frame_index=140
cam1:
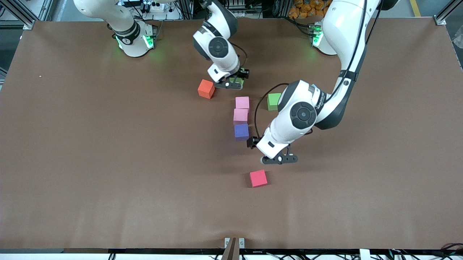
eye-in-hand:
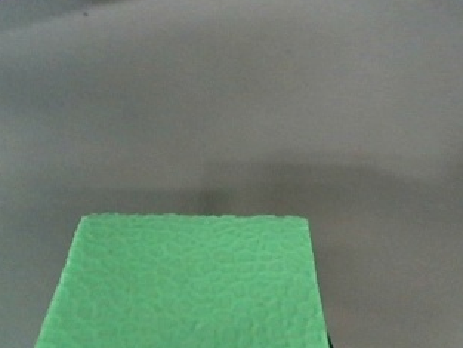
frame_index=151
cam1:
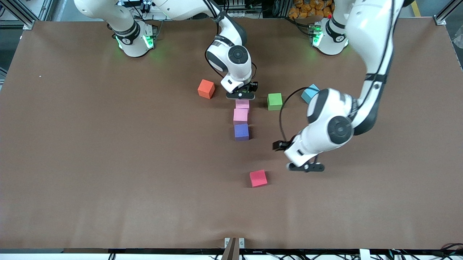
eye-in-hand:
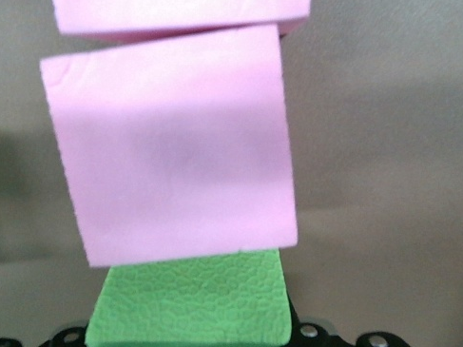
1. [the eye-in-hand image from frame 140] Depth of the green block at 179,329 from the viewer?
0.122 m
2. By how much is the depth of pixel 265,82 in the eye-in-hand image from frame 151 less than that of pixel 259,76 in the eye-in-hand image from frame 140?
0.094 m
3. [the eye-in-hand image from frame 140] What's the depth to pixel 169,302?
0.128 m
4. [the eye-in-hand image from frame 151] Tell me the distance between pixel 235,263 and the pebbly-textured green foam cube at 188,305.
0.022 m
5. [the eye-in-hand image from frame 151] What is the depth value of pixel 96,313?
0.107 m
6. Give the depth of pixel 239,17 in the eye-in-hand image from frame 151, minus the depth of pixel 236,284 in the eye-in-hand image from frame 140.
-0.049 m
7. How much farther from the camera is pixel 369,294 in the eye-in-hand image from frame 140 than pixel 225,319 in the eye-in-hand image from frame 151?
0.113 m
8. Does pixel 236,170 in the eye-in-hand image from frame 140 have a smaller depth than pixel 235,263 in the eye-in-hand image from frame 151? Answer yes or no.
no
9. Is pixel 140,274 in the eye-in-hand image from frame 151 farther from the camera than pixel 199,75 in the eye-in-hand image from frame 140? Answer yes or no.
no
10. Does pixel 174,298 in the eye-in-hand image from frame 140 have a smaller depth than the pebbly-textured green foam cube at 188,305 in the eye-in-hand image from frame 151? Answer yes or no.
no
